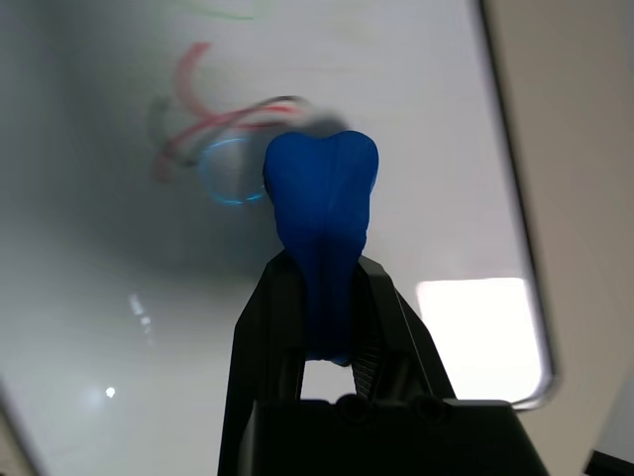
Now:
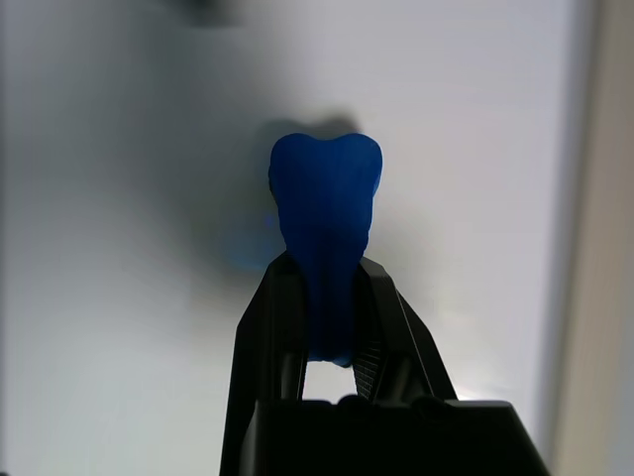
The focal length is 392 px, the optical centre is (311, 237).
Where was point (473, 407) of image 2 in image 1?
on the gripper
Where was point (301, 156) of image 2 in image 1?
moved
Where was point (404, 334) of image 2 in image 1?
on the gripper
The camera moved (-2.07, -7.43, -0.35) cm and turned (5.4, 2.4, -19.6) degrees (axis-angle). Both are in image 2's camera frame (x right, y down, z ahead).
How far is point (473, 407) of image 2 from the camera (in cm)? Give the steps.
Same point in image 1: it moves with the camera, so can't triangulate
Depth by eye ≈ 6.8 cm
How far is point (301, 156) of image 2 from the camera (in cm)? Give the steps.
Same point in image 1: it moved, so can't triangulate
Depth by eye ≈ 12.4 cm
